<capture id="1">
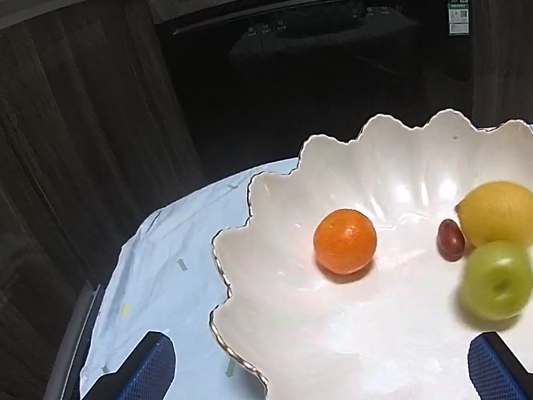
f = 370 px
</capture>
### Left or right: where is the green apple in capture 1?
Right.

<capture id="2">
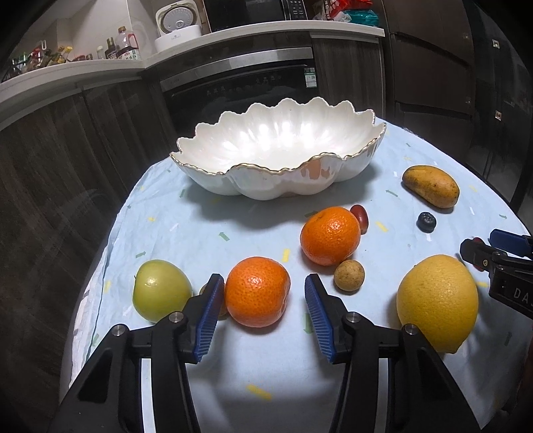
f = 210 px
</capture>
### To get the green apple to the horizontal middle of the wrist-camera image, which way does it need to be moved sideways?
Right.

